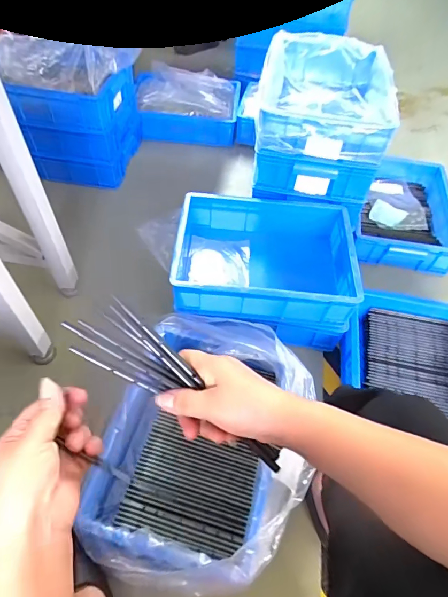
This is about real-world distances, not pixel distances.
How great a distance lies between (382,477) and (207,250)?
773 mm

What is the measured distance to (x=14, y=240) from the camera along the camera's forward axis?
3.116 ft

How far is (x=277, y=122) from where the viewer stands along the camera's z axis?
3.011 feet

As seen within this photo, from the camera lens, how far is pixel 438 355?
0.971 meters

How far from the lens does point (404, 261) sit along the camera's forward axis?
4.041 ft

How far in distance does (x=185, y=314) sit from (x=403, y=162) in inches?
42.88

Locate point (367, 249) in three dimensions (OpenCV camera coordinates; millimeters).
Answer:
(422, -145, 1162)

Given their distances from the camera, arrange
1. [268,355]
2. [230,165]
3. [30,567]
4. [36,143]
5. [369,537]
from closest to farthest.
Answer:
[30,567]
[369,537]
[268,355]
[36,143]
[230,165]

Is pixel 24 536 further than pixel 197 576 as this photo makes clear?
No

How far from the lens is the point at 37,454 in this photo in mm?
308

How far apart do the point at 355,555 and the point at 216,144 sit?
1.422 m

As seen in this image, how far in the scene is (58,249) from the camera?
0.924m

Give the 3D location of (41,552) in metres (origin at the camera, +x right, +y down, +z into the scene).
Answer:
(-0.131, 0.183, 0.284)

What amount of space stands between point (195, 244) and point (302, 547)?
70.2cm

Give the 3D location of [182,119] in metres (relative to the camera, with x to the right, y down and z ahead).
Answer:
(-0.156, -0.676, 1.490)

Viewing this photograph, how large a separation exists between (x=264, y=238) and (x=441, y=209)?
724mm

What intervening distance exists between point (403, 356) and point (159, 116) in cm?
117.9

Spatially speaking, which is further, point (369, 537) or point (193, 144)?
point (193, 144)

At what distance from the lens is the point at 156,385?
37.0cm

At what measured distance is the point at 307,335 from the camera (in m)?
0.962

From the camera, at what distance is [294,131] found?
0.918 metres

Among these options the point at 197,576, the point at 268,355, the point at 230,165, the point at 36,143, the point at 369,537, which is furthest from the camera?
the point at 230,165

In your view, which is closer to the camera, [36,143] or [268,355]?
[268,355]
